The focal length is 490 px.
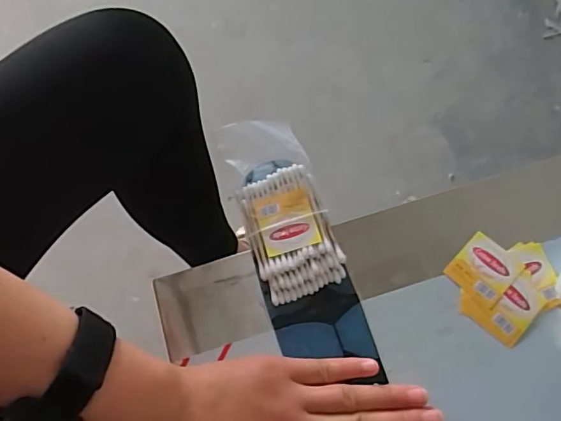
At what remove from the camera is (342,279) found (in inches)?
13.51

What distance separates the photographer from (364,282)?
345mm

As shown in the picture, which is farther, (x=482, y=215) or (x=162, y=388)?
(x=482, y=215)

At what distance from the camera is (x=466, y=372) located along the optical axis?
0.32 meters

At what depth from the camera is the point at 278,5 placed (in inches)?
36.71

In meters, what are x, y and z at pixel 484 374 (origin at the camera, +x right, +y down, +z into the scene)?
(0.133, 0.107, 0.319)

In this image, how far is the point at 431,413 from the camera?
0.982 ft

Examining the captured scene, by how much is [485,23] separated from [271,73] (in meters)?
0.43

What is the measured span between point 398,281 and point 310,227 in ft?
0.24

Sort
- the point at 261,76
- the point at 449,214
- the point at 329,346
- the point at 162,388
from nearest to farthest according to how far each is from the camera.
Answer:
the point at 162,388
the point at 329,346
the point at 449,214
the point at 261,76

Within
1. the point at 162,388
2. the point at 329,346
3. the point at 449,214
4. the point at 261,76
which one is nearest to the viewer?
the point at 162,388

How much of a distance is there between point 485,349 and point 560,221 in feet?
0.37

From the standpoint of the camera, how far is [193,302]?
341 mm

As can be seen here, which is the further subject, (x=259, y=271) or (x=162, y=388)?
(x=259, y=271)

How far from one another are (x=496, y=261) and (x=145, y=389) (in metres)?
0.25

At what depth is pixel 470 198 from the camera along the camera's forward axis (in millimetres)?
364

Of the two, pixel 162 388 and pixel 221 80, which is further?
pixel 221 80

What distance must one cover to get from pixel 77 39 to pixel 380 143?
673 mm

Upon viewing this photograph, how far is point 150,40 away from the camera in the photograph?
14.79 inches

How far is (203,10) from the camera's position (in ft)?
3.15

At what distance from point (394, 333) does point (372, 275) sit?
42 mm

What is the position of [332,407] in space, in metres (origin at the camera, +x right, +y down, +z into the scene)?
(0.032, 0.120, 0.298)

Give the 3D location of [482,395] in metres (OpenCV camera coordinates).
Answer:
(0.129, 0.119, 0.314)
